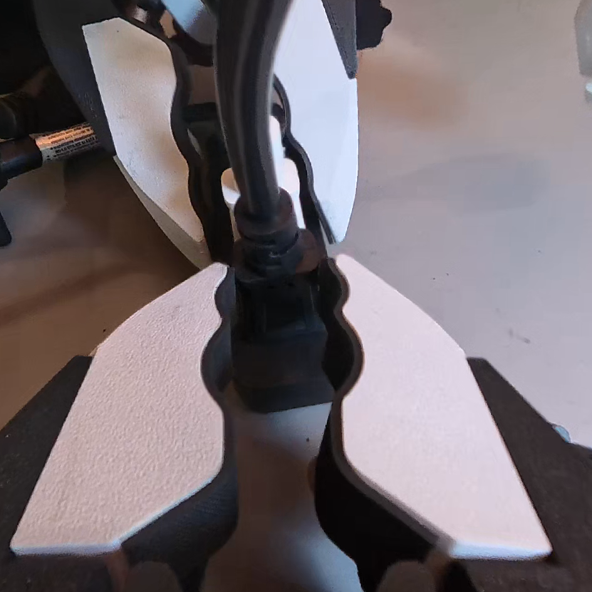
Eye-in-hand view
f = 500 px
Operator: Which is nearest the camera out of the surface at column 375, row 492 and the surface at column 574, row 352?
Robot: The surface at column 375, row 492
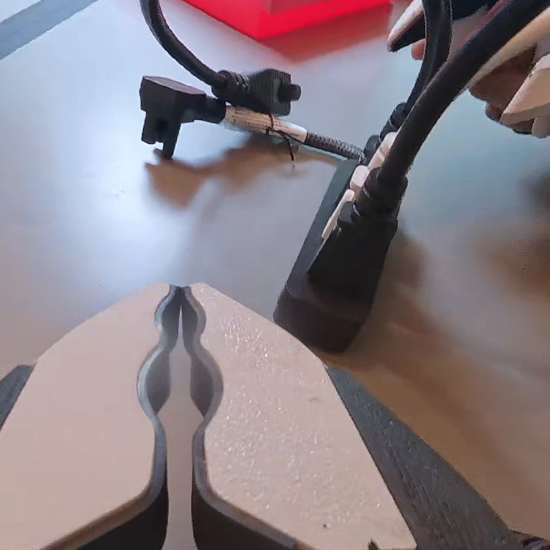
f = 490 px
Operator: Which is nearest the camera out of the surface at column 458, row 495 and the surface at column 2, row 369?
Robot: The surface at column 458, row 495
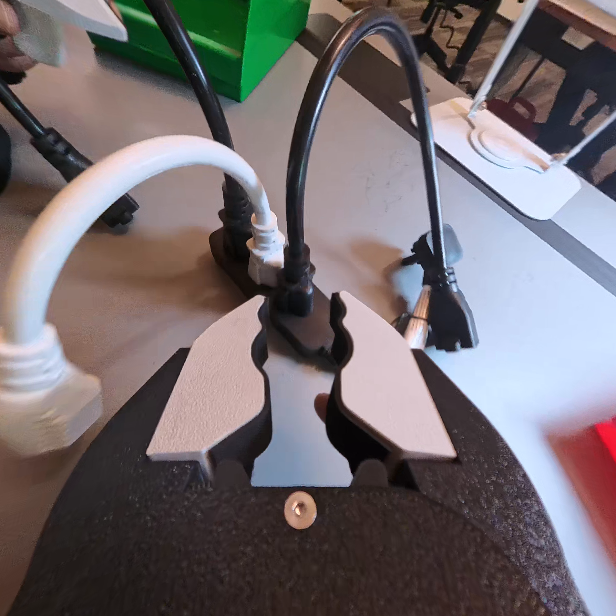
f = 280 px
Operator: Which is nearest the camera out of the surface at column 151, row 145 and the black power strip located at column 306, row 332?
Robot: The surface at column 151, row 145
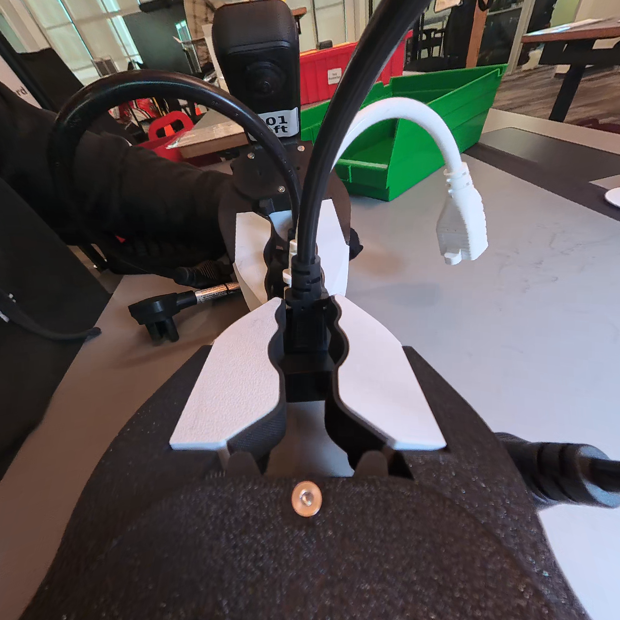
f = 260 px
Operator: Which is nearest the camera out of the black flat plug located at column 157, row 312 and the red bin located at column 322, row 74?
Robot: The black flat plug
